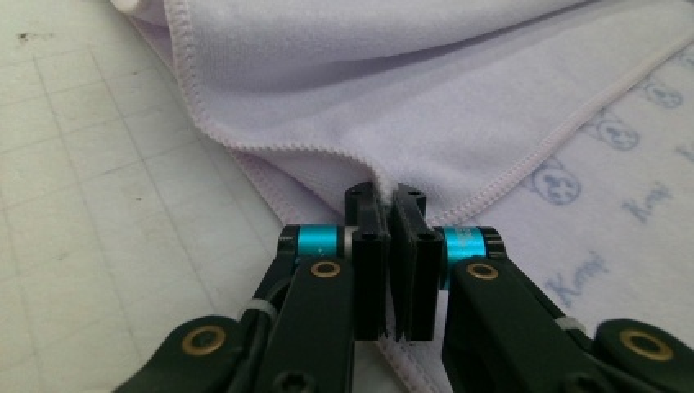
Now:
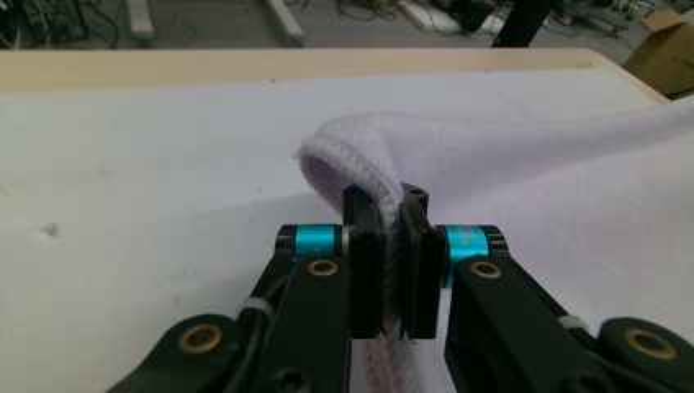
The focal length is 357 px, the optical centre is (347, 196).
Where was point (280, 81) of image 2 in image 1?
out of view
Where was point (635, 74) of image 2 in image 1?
out of view
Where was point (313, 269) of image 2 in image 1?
on the gripper
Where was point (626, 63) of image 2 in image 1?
out of view
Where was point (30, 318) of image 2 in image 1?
out of view
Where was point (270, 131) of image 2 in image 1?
out of view
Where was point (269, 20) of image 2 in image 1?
out of view
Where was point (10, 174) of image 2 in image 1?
out of view
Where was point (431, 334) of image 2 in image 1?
on the gripper
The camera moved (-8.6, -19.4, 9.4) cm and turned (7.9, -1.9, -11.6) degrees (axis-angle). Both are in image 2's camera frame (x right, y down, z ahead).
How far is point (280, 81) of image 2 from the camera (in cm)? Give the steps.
Match in image 1: out of view, so can't triangulate
Depth by eye ≈ 23.9 cm
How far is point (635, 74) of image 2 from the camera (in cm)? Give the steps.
Match in image 1: out of view, so can't triangulate
Depth by eye ≈ 217.0 cm
